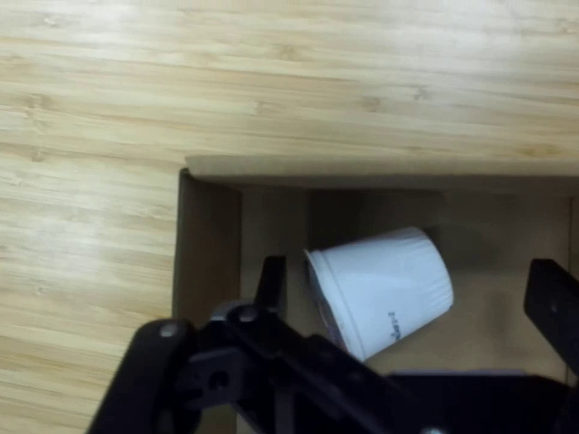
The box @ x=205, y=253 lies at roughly 7 inches from the camera.
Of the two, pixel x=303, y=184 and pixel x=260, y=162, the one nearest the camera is pixel x=260, y=162.
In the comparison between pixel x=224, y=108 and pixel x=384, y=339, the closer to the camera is pixel x=384, y=339.
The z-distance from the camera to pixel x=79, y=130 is 9 inches.
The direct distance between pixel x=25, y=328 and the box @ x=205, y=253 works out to 5 inches.
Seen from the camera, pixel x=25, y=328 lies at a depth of 9 inches.
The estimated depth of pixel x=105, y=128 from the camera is 9 inches.
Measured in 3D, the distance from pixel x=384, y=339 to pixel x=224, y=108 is 5 inches.
